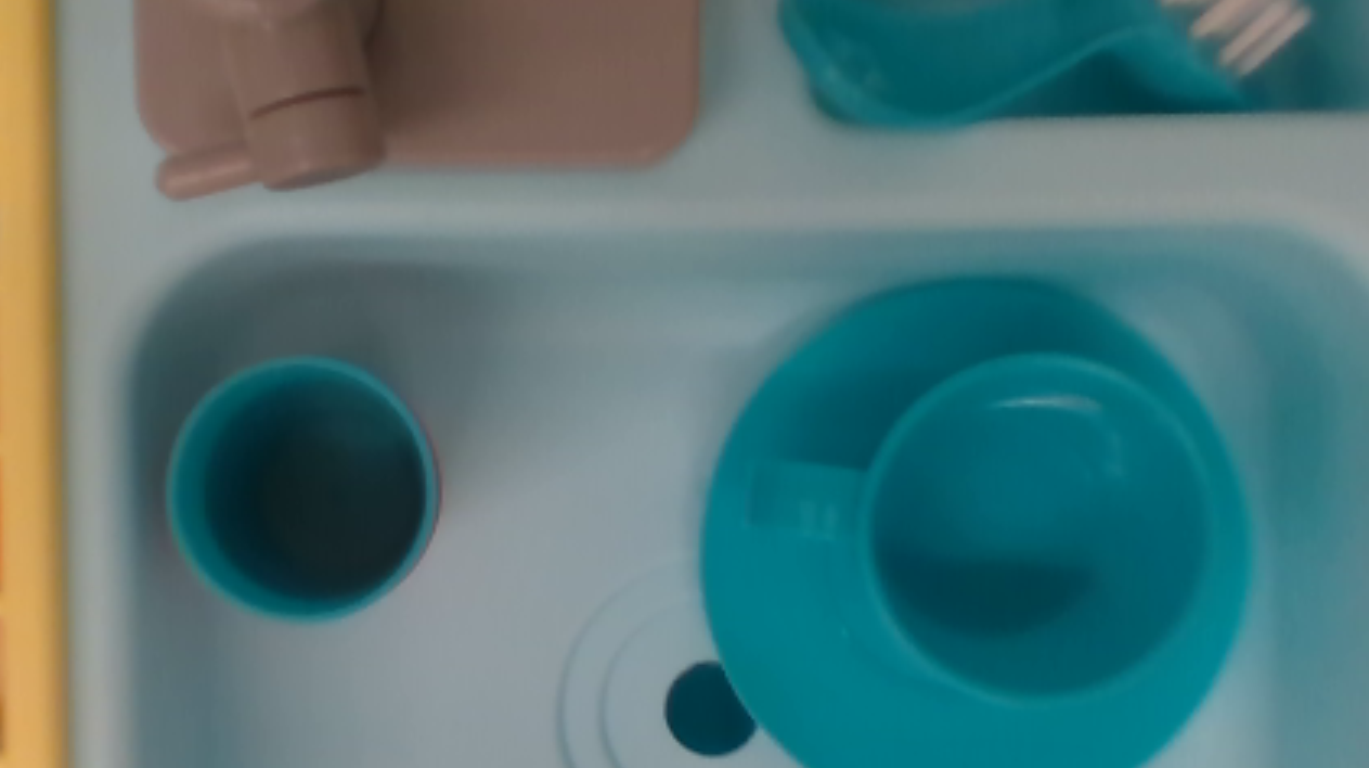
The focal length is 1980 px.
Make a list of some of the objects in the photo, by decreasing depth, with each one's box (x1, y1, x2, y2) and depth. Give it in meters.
teal mug: [748, 355, 1239, 703]; 0.366 m
teal mug: [166, 358, 439, 622]; 0.359 m

